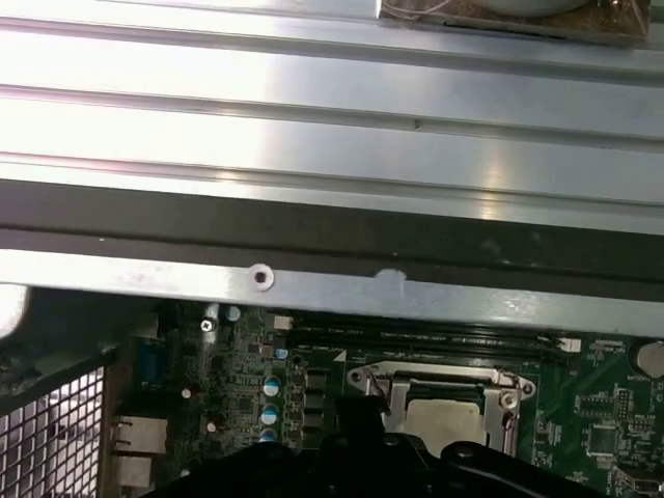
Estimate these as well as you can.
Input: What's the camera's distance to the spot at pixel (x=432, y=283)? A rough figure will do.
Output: About 7cm.
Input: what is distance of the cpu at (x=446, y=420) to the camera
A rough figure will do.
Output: About 21cm.
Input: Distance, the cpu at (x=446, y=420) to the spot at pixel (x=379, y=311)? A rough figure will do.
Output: About 17cm.
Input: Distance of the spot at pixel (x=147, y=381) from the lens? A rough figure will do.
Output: About 21cm.
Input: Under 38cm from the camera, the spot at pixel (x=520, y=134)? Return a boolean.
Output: True
